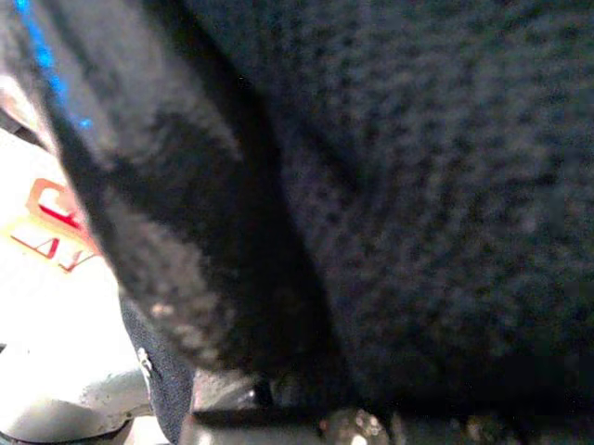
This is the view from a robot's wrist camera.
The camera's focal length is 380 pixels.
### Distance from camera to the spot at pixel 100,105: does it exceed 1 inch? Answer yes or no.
yes

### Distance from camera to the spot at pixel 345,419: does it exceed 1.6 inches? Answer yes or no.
yes

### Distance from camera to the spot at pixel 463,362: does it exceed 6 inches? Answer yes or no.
no

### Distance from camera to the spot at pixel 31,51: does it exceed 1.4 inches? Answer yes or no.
yes

